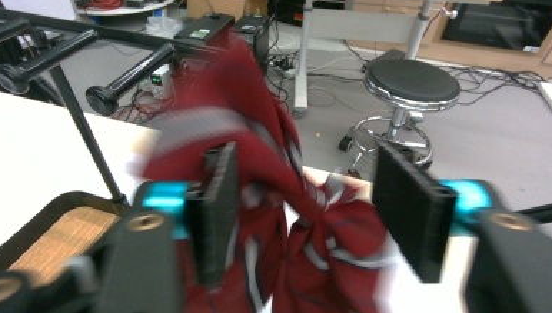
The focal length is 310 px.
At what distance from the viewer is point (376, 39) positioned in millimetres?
1679

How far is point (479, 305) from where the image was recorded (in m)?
0.062

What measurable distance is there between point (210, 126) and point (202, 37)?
145.7cm

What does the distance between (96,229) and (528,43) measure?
2587mm

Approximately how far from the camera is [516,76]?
6.888ft

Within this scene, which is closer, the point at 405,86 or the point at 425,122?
the point at 405,86

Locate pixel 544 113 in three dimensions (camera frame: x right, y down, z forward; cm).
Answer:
(152.8, -24.5, 177.1)

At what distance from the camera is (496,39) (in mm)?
2038

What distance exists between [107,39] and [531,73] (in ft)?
8.722

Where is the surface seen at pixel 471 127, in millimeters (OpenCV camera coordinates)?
(1020, -150, 1624)

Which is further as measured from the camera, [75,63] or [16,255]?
[75,63]

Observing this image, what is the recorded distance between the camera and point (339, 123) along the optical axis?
1582mm

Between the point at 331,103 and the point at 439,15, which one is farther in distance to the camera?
the point at 439,15

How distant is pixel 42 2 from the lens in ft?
5.977

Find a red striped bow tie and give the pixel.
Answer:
(291, 219)

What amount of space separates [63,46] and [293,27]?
8.585ft

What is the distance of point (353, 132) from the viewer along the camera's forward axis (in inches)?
58.99

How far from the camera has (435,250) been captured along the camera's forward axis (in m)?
0.074
